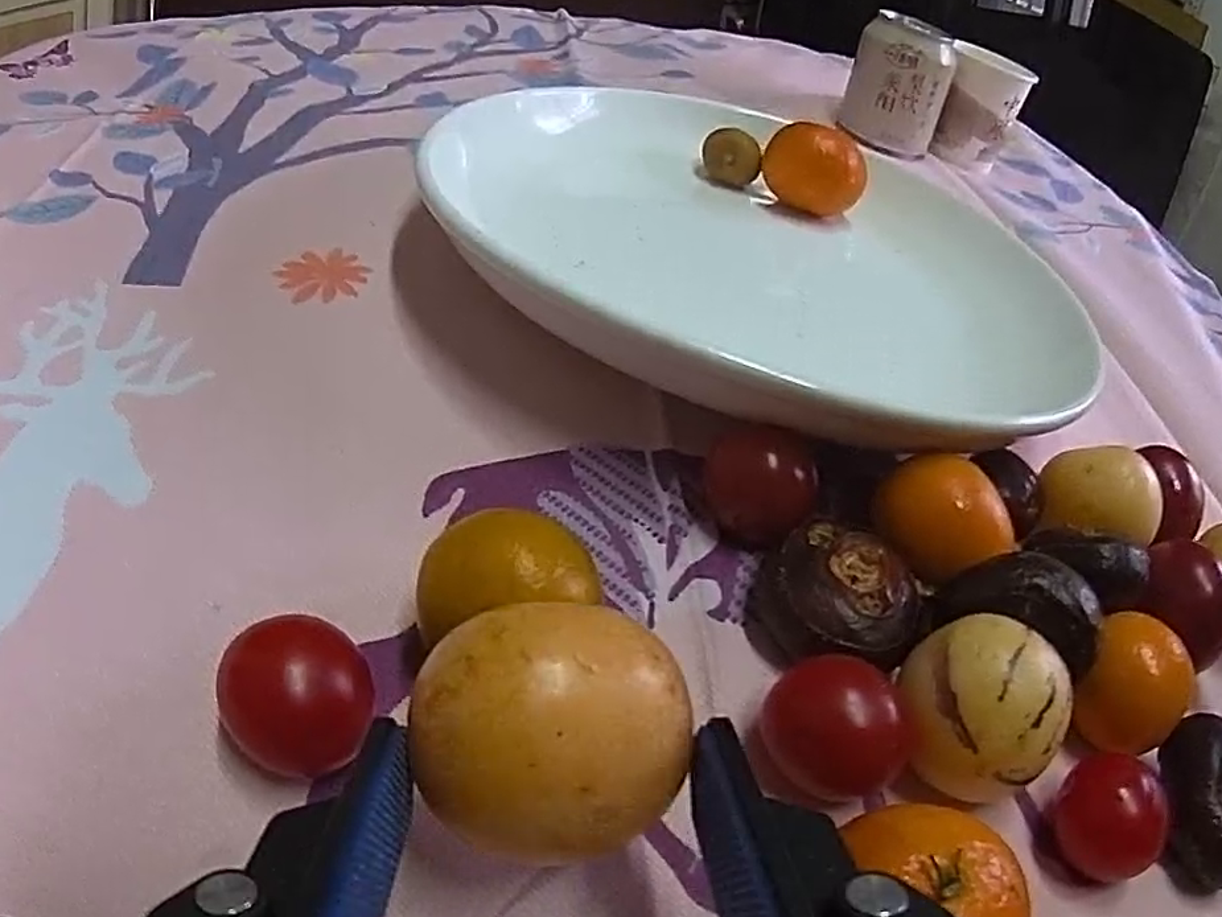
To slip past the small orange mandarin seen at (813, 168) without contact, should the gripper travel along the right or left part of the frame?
Left

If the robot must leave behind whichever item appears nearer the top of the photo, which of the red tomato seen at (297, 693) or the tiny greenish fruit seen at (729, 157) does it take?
The red tomato

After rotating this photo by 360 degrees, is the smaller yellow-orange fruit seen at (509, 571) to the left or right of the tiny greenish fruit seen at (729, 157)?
Left

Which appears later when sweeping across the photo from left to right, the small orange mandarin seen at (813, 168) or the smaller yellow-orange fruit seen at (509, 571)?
The small orange mandarin

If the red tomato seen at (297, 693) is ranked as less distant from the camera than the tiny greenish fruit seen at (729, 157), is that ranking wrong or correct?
Correct

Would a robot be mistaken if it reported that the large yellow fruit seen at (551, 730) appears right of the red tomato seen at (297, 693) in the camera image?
No

